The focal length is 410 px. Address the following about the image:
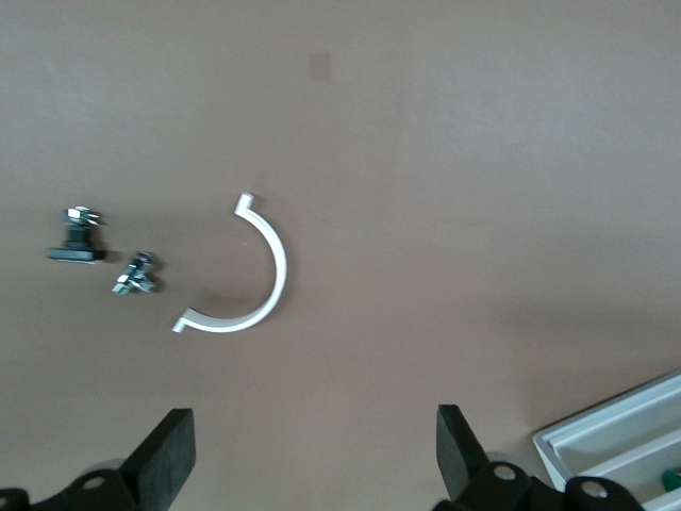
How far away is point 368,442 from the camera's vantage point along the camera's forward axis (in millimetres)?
579

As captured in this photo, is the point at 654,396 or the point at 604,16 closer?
the point at 604,16

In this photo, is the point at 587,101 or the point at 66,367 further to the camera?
the point at 66,367

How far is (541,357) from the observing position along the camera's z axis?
1.823ft

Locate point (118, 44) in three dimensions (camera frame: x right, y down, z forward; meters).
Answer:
(-0.246, -0.236, 0.446)

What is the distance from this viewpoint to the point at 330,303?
20.76 inches

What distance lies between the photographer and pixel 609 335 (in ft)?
1.809

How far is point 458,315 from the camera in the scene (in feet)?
1.763

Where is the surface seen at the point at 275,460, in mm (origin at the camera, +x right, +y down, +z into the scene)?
(-97, 284, 581)

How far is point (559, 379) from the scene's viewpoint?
565 millimetres

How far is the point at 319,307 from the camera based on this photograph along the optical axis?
1.731ft

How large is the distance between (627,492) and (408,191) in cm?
42.3

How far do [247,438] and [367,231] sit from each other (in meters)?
0.333

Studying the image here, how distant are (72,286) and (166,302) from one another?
0.381 ft

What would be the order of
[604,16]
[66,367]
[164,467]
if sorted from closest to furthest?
[164,467] → [604,16] → [66,367]

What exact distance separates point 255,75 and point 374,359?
0.377m

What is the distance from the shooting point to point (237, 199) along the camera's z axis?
19.35 inches
